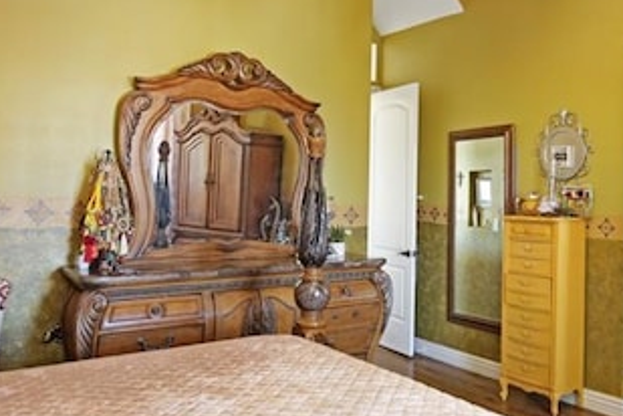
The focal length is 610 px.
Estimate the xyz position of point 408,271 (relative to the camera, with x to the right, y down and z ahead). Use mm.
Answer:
(833, 529, 5058)

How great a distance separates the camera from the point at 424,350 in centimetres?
517

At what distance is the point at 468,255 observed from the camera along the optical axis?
4769 mm

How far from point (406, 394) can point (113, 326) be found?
6.00 feet

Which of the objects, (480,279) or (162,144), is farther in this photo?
(480,279)

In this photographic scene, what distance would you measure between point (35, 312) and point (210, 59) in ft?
5.30

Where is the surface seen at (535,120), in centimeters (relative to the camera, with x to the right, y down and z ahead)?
(160, -63, 409)

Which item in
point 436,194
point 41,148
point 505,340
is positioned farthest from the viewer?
point 436,194

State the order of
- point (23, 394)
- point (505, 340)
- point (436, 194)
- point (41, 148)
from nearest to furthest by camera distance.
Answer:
1. point (23, 394)
2. point (41, 148)
3. point (505, 340)
4. point (436, 194)

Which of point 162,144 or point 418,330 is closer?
point 162,144

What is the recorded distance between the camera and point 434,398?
1.65m

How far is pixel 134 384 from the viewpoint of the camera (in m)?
1.86

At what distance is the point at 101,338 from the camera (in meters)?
3.07

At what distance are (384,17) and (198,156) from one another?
2668 millimetres

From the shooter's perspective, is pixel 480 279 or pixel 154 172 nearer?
pixel 154 172

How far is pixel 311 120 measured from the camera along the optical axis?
13.1 feet

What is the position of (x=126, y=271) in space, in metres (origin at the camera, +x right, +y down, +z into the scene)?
(-0.90, 0.31, 3.32)

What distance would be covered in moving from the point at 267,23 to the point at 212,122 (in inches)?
29.4

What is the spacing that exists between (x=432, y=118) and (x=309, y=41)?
4.95 ft

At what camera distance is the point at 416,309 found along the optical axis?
5238 mm

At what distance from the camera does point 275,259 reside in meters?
3.89

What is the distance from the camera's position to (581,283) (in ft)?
12.2

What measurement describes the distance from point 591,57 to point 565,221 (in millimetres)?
1096
